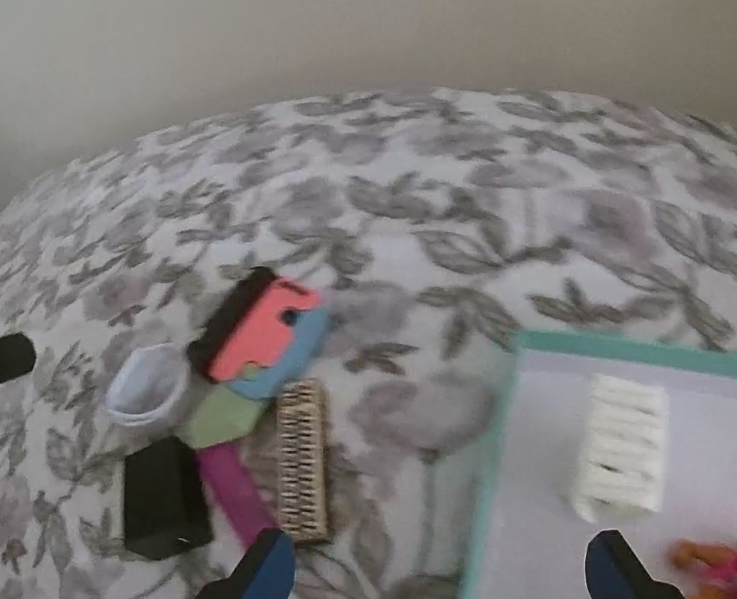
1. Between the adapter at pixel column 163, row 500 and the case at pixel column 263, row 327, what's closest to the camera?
The adapter
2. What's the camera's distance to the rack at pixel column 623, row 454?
13.8 centimeters
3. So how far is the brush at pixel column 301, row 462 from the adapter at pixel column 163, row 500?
7.2 centimeters
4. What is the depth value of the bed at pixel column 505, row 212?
29.6 centimeters
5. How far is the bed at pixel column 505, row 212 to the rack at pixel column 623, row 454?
19.2 centimeters
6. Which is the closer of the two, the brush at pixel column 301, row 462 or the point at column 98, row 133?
The brush at pixel column 301, row 462
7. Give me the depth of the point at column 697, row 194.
28.3 centimeters
